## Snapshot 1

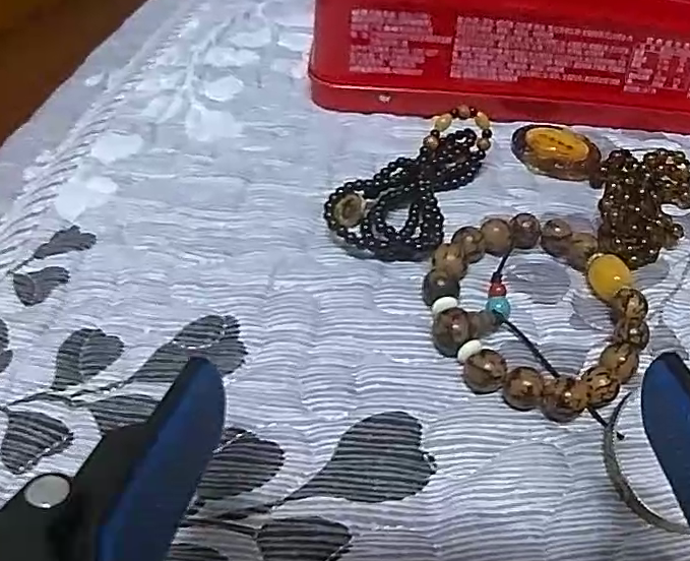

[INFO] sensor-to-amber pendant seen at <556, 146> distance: 244 millimeters
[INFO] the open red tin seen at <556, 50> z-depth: 242 millimeters
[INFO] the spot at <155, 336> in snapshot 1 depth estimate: 175 millimeters
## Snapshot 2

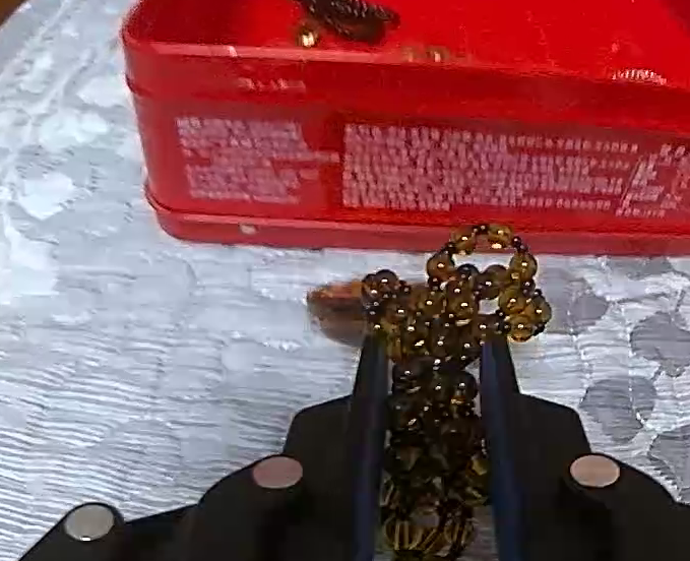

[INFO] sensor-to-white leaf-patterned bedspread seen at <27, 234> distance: 186 millimeters
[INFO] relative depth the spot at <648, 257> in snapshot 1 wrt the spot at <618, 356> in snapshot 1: 39 millimeters
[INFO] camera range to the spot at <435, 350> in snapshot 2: 122 millimeters
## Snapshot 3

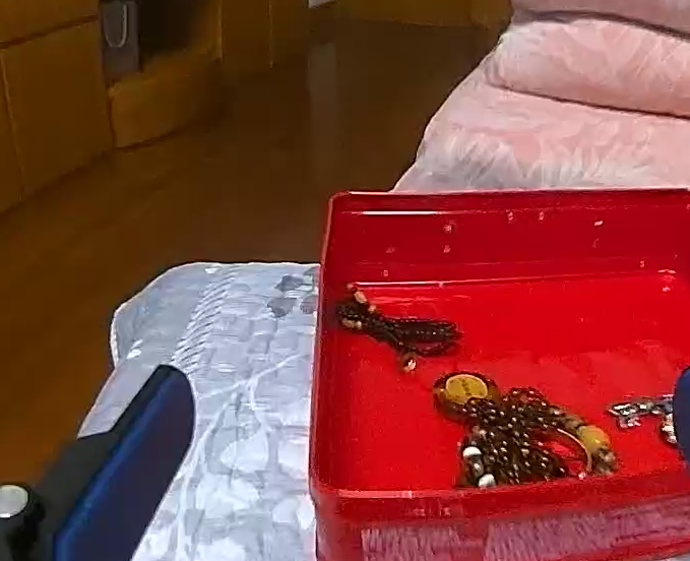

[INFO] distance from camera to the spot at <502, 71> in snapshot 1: 250 millimeters
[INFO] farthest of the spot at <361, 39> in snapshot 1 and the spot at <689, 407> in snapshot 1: the spot at <361, 39> in snapshot 1
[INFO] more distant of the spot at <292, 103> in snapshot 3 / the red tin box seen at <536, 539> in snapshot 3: the spot at <292, 103> in snapshot 3
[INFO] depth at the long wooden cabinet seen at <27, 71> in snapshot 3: 1386 millimeters
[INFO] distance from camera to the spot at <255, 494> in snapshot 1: 141 millimeters
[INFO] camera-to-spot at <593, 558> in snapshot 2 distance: 67 millimeters
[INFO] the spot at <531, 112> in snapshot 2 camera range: 145 millimeters
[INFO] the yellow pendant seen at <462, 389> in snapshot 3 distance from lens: 311 millimeters
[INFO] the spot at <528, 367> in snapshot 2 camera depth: 167 millimeters
